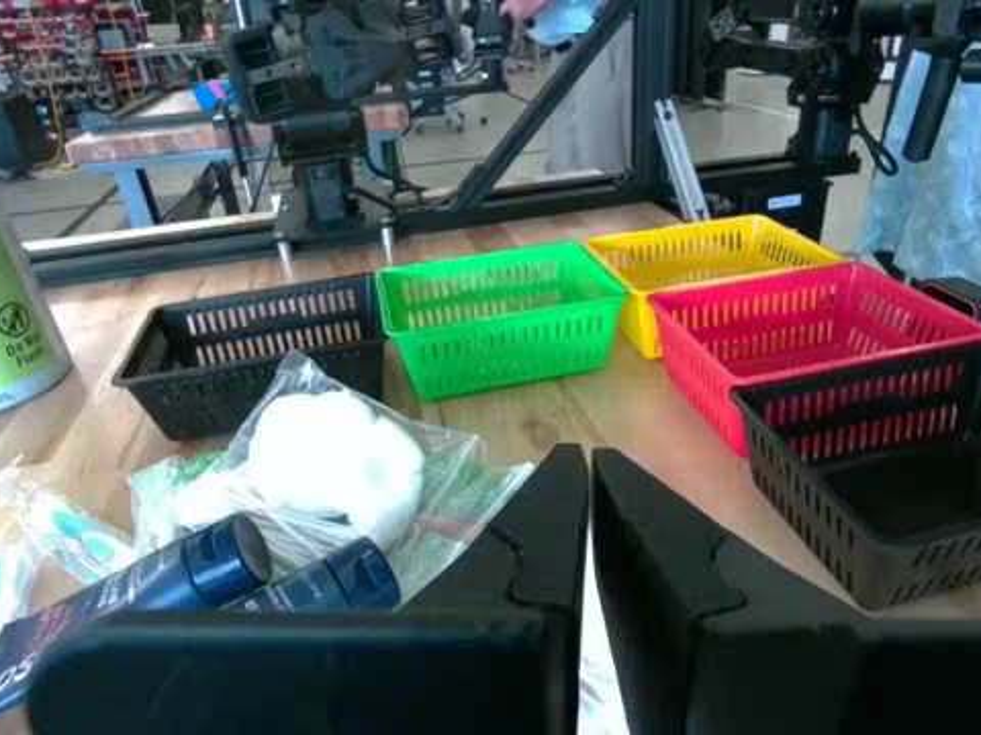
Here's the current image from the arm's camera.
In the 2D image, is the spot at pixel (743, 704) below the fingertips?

yes

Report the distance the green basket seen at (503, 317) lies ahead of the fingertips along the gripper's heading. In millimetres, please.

292 millimetres

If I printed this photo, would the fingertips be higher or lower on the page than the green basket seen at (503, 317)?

lower

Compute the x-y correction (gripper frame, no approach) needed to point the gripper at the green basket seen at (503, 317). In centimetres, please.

2.6 centimetres to the left, 5.0 centimetres down

